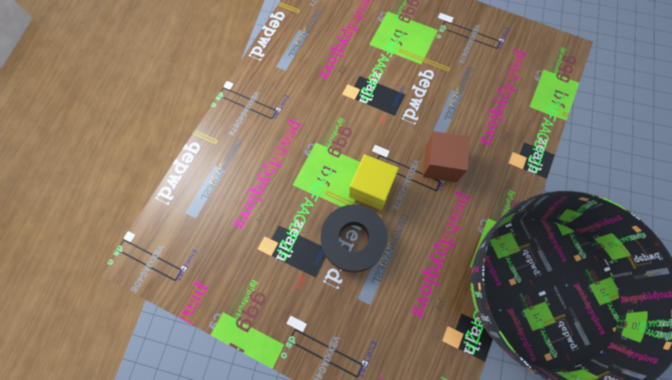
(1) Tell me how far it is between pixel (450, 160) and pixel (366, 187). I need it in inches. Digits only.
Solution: 3.7
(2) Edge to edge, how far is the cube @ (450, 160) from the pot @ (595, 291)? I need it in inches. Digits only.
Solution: 2.3
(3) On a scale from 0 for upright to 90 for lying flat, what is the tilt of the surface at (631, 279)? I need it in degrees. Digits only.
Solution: 13
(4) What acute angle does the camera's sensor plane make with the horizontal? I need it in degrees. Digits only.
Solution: 18
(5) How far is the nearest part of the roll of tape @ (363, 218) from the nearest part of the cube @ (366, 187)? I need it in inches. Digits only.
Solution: 0.3
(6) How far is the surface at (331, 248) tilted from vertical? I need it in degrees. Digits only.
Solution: 90
